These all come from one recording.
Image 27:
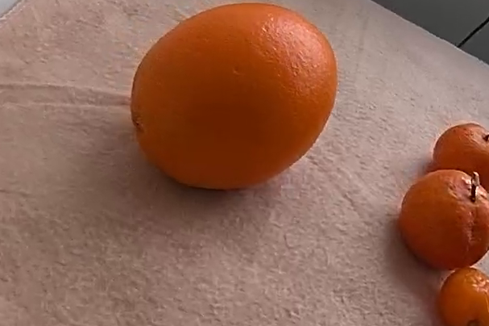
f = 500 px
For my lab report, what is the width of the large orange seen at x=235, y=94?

approximately 0.07 metres

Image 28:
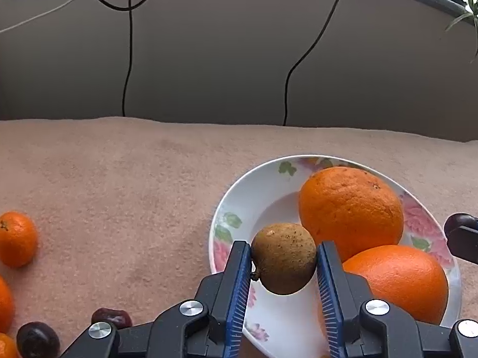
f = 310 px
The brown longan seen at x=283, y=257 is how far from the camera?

approximately 0.11 metres

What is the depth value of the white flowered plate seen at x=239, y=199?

approximately 0.20 metres

